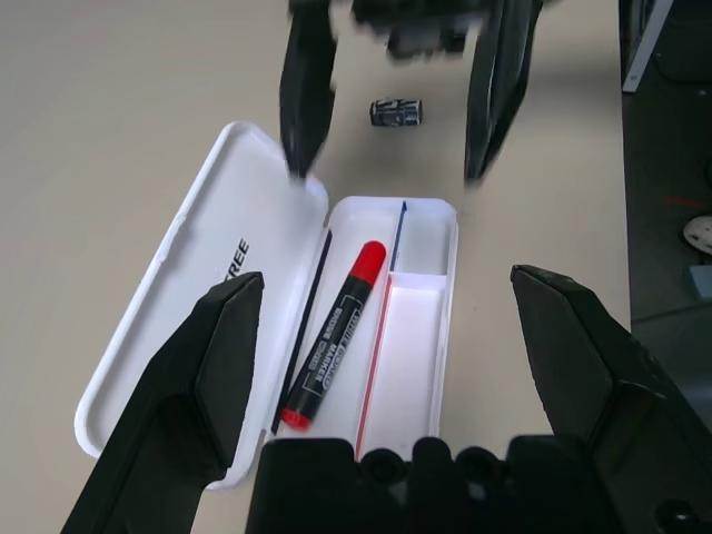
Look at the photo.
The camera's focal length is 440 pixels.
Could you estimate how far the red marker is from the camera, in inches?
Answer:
I'd say 9.9 inches.
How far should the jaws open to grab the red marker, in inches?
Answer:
Probably around 0.7 inches.
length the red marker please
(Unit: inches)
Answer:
5.0 inches or so.
